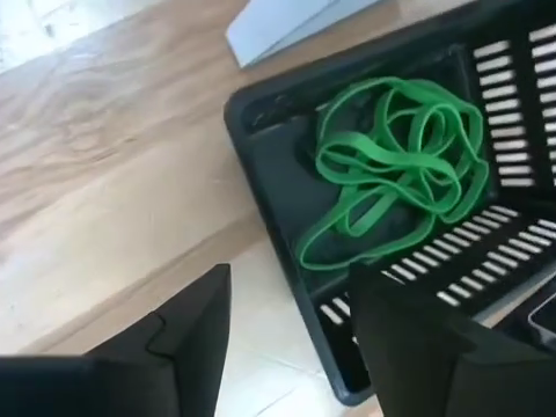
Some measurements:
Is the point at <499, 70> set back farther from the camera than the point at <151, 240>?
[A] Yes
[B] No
A

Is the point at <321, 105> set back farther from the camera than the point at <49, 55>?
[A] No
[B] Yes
B

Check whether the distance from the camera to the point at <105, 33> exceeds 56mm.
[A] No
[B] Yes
B

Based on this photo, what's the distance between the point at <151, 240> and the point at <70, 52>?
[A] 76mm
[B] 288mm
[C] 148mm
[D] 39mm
A

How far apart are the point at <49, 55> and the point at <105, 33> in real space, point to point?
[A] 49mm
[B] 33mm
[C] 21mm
C

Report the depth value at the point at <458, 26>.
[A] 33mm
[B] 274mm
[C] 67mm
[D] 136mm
D

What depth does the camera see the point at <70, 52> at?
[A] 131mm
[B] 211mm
A

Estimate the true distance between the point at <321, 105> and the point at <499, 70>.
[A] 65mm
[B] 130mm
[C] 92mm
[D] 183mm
C

